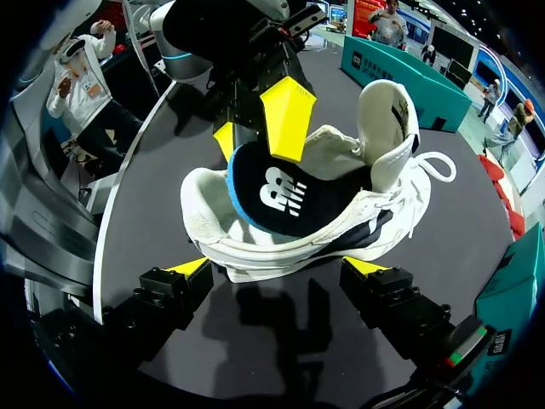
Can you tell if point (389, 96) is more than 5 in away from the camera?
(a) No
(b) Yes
a
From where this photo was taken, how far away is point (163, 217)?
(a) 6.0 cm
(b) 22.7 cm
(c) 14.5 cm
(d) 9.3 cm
b
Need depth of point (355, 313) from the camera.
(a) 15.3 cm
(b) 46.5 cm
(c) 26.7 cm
a
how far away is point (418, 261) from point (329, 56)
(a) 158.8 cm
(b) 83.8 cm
b
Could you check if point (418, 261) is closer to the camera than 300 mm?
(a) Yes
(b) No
a
